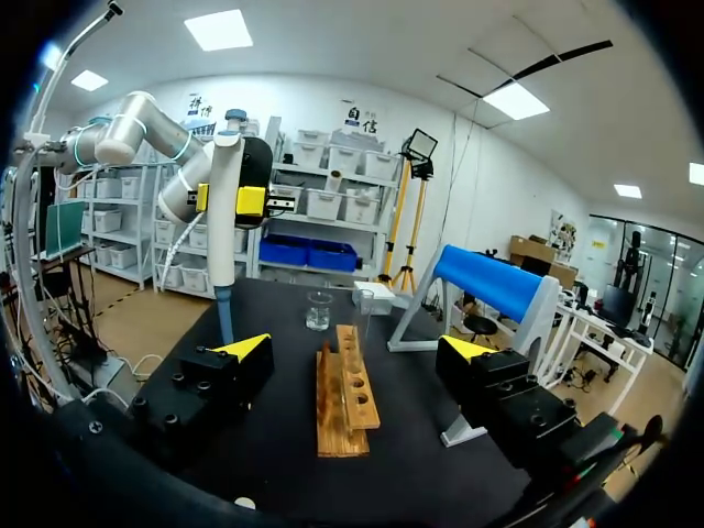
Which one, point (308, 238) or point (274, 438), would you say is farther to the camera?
point (308, 238)

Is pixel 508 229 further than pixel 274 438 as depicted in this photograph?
Yes

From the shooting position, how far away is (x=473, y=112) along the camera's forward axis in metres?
2.256

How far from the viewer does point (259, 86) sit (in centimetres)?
197.3

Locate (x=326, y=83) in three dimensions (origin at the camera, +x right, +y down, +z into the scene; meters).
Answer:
(-0.355, -2.010, 2.104)

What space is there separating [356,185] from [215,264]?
2189mm

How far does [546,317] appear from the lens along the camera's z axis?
0.217 meters

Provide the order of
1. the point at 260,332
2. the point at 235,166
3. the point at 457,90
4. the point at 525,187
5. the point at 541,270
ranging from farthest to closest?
the point at 525,187, the point at 457,90, the point at 541,270, the point at 260,332, the point at 235,166

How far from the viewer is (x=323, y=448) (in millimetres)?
221

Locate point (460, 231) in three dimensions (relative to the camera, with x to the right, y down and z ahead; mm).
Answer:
(1328, -335, 2765)

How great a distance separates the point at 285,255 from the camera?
188.6cm

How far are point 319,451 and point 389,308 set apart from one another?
0.531 metres

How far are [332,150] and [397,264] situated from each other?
4.809ft

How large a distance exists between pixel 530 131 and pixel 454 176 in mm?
1383

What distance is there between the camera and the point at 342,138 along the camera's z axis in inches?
89.83

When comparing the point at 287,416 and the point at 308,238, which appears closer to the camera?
the point at 287,416

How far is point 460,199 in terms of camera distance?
2679mm

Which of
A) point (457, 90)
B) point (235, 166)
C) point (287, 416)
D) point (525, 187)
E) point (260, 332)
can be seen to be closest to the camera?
point (235, 166)

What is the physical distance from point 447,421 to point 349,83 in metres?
2.968

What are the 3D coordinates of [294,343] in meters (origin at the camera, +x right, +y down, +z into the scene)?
(-0.140, 0.192, 0.480)

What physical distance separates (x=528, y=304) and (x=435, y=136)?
2788mm

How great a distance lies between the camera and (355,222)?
2.003m

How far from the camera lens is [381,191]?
2362mm
